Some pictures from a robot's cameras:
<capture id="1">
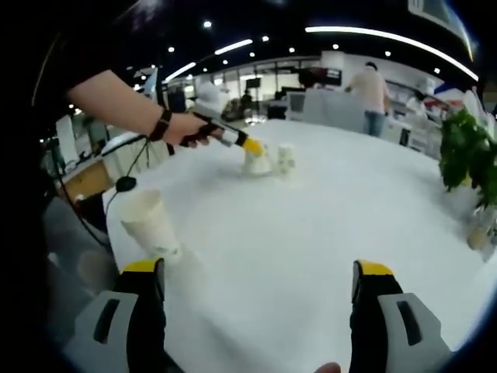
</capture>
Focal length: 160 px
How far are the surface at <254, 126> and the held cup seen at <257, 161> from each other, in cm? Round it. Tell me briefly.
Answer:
About 69 cm, straight-line.
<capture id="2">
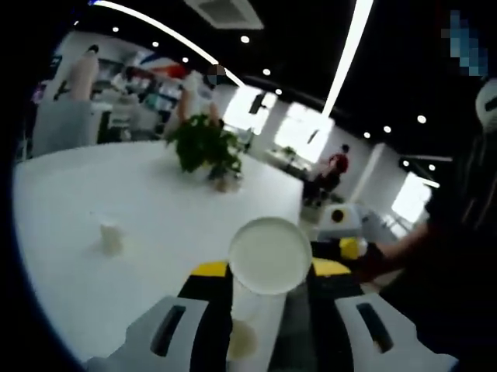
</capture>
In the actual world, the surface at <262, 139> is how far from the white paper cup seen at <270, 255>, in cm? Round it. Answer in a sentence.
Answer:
It comes to 561 cm.
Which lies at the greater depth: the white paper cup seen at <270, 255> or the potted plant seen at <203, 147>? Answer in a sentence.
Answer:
The potted plant is further away.
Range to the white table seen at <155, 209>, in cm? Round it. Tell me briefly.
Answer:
Somewhere near 46 cm.
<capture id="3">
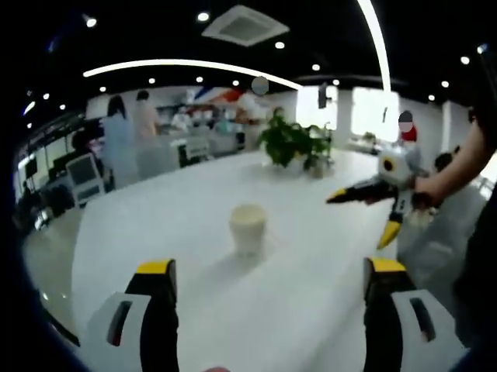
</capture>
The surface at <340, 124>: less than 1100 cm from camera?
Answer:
yes
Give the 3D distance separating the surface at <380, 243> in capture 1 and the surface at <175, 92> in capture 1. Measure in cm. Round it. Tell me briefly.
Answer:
About 649 cm.
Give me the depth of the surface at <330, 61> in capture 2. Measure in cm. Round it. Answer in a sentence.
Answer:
It's 236 cm away.
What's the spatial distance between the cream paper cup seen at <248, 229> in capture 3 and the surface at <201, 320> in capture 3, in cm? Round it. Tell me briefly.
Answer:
About 19 cm apart.
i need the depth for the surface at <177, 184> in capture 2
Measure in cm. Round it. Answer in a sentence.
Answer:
It's roughly 67 cm from the lens.
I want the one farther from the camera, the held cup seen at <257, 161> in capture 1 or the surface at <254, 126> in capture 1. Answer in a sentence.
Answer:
It's the surface at <254, 126> in capture 1.
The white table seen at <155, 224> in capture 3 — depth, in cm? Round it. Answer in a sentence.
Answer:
I'd say 44 cm.
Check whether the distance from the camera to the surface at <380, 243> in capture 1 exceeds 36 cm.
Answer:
no
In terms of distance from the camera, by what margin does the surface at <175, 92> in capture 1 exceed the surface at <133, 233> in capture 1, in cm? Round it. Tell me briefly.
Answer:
About 450 cm.
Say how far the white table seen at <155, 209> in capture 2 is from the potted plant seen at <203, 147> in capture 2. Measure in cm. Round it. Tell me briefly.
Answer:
33 cm or so.
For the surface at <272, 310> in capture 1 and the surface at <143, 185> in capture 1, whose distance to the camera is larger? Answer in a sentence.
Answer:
I'd go with the surface at <143, 185> in capture 1.
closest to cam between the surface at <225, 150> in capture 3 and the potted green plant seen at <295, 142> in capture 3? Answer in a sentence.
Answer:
The potted green plant seen at <295, 142> in capture 3 is nearer.
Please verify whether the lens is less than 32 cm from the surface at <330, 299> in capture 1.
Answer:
yes
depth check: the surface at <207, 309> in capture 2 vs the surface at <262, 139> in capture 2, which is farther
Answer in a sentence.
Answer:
The surface at <262, 139> in capture 2 sits farther back.
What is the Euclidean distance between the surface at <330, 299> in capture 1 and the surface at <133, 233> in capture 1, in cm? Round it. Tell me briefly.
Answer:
Best guess: 26 cm.
